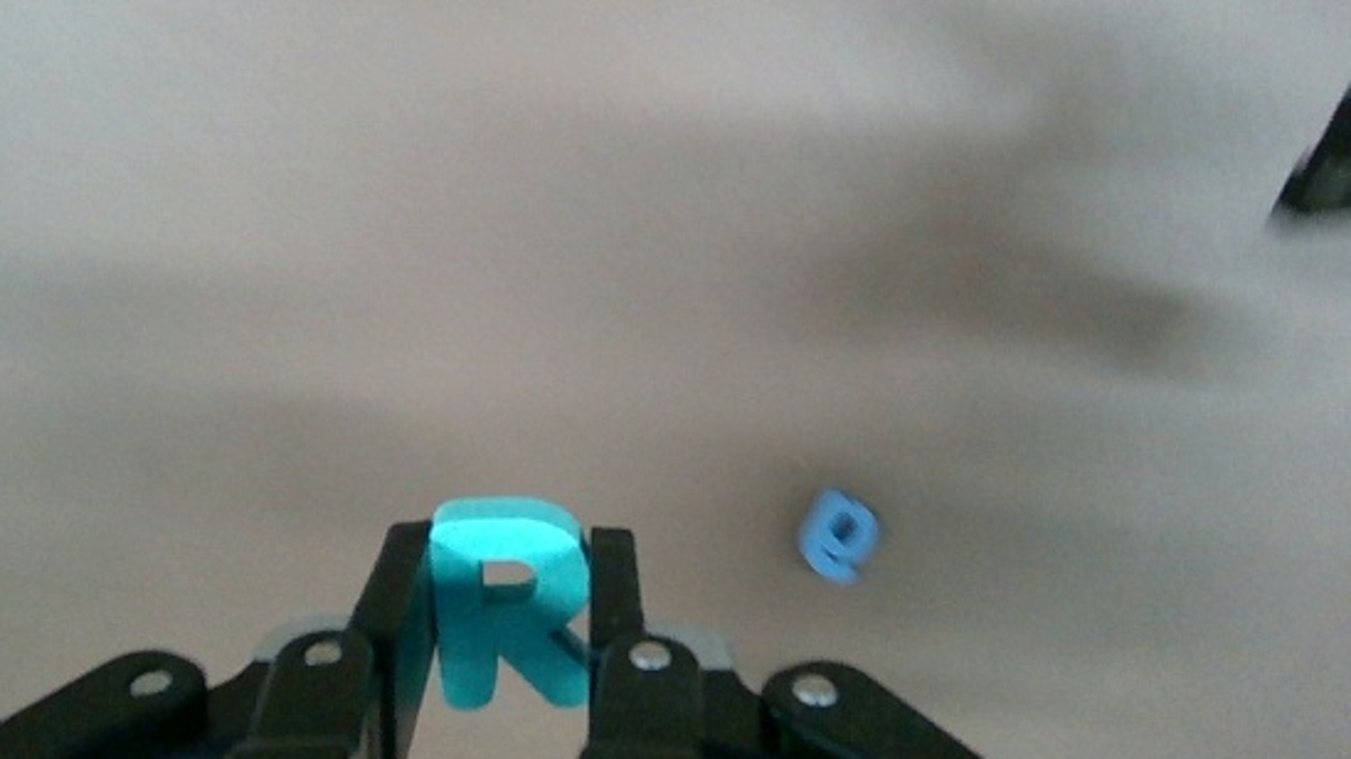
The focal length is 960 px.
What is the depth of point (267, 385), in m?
0.39
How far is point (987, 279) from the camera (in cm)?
38.3
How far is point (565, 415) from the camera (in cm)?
38.6
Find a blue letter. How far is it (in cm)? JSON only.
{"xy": [836, 538], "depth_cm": 38.2}
